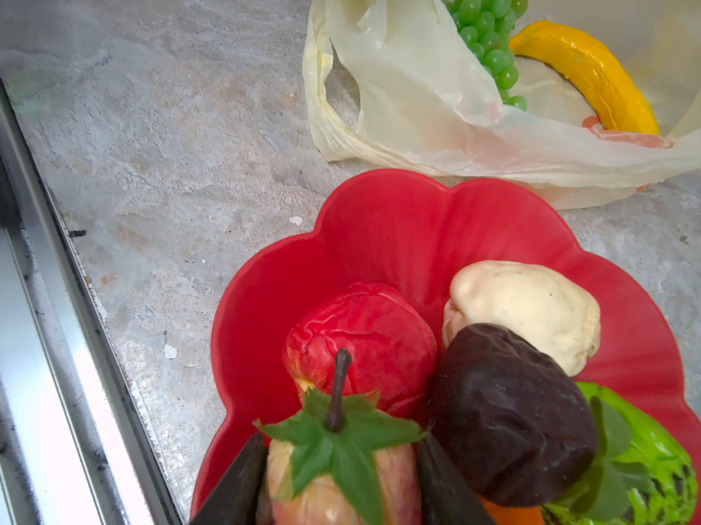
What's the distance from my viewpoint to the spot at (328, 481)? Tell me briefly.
Somewhere near 6 cm.
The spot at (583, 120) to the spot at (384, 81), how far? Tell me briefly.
Straight line: 25 cm.
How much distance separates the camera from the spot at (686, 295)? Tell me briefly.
26 cm or so.
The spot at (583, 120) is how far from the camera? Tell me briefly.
Its depth is about 32 cm.
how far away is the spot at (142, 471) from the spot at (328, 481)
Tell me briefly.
~14 cm
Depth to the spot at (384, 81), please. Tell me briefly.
About 20 cm.
